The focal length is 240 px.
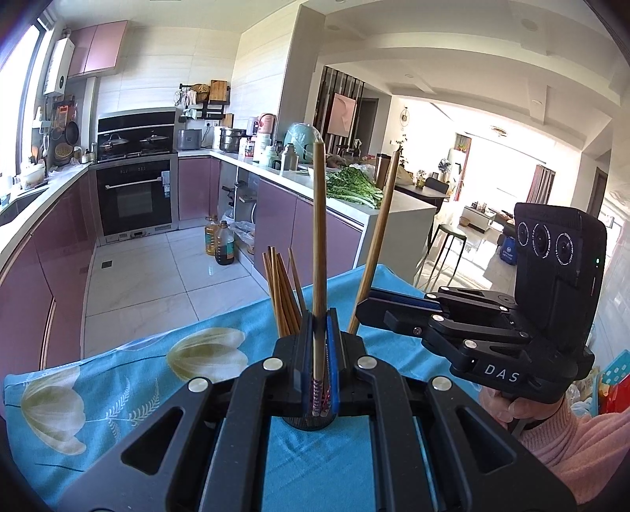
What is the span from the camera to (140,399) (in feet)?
0.68

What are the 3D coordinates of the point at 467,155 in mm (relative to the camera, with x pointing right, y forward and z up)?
(3509, 4519, 2309)

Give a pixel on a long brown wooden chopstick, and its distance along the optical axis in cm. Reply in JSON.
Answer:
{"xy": [319, 244], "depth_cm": 11.9}

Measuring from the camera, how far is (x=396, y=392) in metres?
0.06

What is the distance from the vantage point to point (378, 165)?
3.896 ft

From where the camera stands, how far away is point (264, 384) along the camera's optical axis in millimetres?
67

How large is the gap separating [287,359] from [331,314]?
38mm

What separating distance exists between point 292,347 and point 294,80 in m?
1.99

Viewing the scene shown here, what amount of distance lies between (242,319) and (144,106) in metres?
2.68

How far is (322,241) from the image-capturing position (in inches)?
4.68

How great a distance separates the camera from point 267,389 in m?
0.07

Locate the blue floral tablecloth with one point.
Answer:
(117,378)

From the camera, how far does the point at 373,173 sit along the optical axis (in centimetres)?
123.4

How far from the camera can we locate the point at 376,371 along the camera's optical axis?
7.2 centimetres

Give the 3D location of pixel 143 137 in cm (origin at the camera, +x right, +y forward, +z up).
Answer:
(-166.3, 166.5, 111.8)

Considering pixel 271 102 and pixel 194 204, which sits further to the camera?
pixel 194 204

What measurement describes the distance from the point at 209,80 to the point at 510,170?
18.685ft

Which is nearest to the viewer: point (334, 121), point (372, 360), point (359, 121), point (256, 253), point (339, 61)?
point (372, 360)

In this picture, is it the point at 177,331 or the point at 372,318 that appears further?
the point at 177,331
